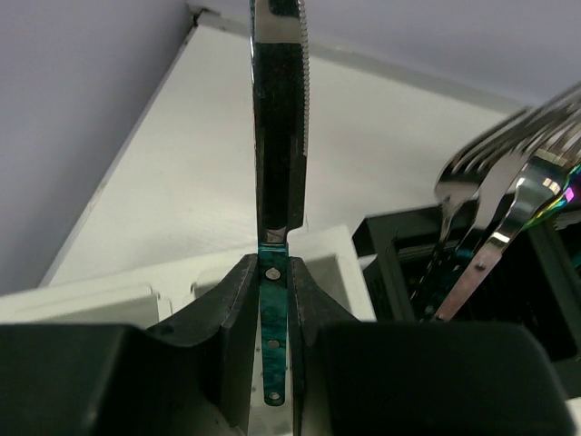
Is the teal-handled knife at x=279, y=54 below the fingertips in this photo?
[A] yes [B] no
[B] no
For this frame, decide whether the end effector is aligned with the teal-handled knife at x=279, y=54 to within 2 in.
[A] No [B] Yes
[A] No
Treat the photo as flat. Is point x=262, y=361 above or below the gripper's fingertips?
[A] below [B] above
[A] below
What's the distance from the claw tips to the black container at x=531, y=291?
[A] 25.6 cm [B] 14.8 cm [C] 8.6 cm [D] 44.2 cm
[B] 14.8 cm
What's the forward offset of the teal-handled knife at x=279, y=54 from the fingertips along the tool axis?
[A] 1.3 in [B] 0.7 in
[B] 0.7 in
